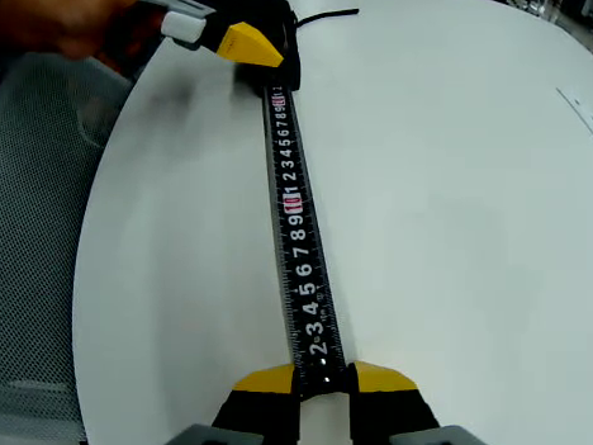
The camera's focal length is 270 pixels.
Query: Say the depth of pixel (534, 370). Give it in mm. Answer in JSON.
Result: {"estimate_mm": 91}
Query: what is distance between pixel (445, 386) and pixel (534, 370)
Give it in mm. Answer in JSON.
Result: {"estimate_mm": 63}
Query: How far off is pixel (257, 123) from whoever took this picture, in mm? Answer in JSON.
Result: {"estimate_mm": 203}
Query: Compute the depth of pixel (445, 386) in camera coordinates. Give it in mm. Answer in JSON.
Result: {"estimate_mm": 103}
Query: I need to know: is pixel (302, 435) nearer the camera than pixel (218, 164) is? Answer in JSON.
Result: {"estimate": true}
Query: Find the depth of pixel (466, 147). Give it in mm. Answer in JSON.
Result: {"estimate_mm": 165}
